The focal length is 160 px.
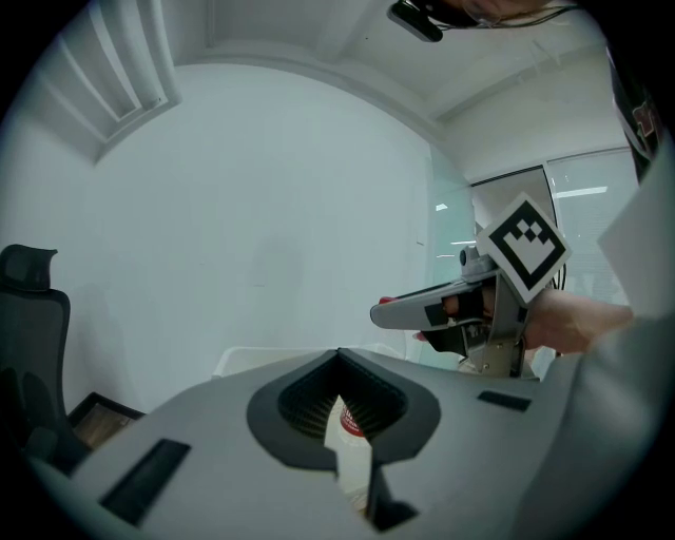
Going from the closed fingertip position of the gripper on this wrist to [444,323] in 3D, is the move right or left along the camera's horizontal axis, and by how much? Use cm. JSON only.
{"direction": "right", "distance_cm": 8.3}

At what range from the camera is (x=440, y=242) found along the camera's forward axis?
1.220m

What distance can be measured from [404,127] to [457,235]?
44.82 inches

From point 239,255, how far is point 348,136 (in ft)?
3.242

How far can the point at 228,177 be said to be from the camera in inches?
24.17

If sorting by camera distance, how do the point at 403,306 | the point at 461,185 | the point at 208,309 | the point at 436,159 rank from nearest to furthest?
the point at 403,306, the point at 208,309, the point at 436,159, the point at 461,185

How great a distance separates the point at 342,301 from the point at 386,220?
0.592 m

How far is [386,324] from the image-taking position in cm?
15.3

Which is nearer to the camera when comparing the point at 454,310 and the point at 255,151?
the point at 454,310

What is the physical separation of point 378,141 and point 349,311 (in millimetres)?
1210

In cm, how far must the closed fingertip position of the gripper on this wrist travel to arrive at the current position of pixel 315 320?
75.2

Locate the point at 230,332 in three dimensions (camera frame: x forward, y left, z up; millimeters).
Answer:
(645, 510, -300)

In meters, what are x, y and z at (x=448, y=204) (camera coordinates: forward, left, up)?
(1.261, -1.050, 0.622)

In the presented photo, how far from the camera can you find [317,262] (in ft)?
2.684

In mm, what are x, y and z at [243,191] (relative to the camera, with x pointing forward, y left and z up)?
(651, 452, 376)

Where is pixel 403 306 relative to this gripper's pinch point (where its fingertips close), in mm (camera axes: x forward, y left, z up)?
(30, -53, 19)

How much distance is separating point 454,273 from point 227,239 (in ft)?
5.888

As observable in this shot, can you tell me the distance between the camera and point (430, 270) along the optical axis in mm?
1203

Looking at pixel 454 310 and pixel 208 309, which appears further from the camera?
pixel 208 309

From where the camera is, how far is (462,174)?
1391 millimetres

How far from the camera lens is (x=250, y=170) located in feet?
2.149

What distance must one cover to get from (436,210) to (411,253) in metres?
0.504

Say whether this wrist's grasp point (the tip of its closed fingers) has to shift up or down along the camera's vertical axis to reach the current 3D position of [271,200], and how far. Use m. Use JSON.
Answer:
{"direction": "up", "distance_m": 0.391}

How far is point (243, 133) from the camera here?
61.5 cm

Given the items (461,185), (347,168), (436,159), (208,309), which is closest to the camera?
(208,309)

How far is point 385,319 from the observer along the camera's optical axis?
153 millimetres

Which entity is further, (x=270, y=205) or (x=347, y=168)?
(x=347, y=168)
